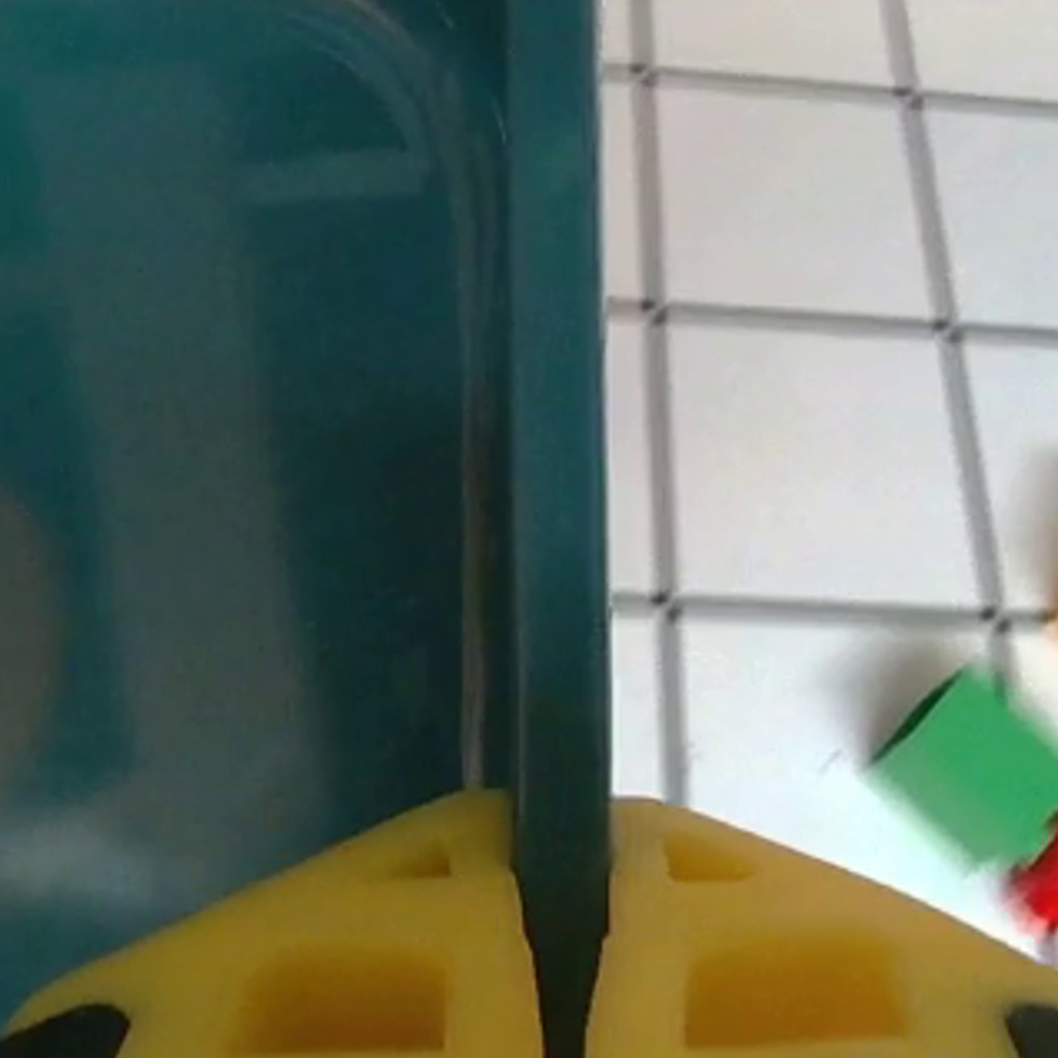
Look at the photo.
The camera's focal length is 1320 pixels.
> If an object at the centre and the small green brick at (x=969, y=760) were listed from left to right, would the small green brick at (x=969, y=760) be listed before or after the centre object?
after
> Which side should I shove the small green brick at (x=969, y=760) from, right or left, so it slides out of the frame across the closer side edge?
left
